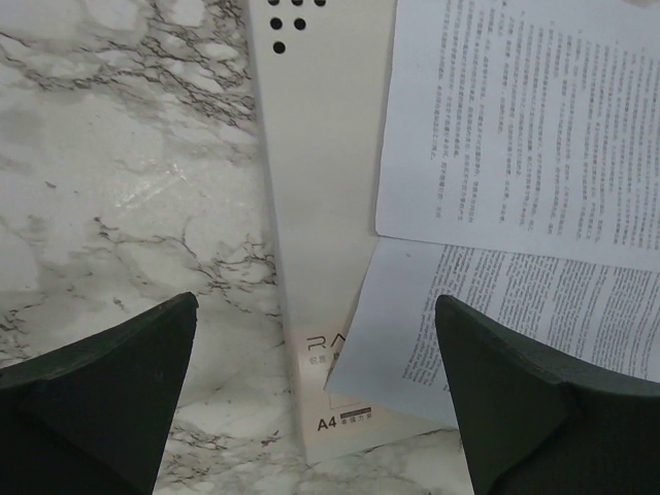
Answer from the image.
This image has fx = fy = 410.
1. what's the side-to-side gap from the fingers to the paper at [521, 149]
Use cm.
Just about 14.7 centimeters to the right.
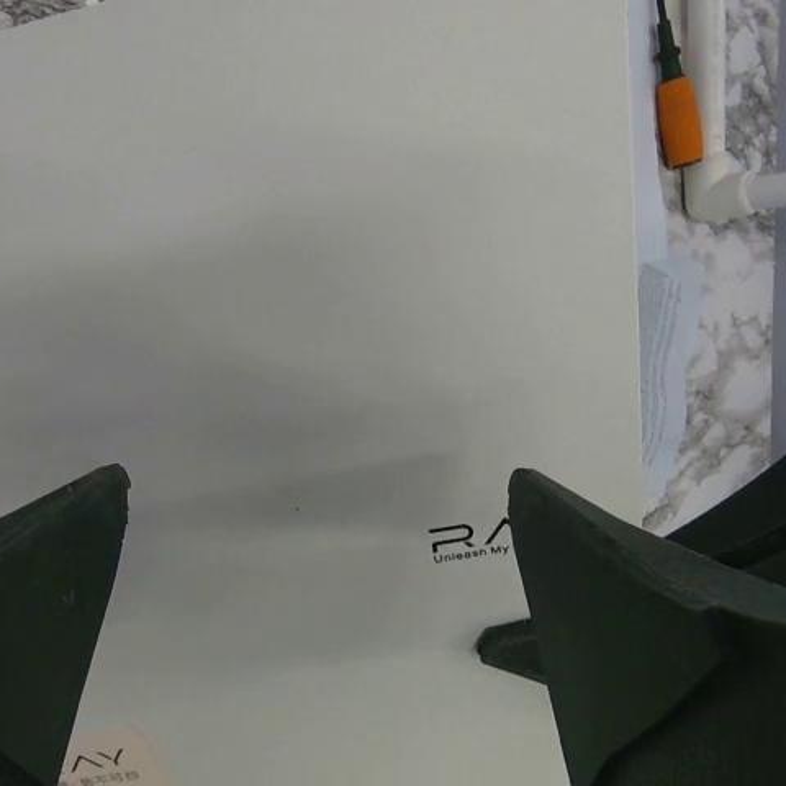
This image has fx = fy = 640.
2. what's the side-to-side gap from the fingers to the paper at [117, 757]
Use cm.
Just about 7.8 centimeters to the left.
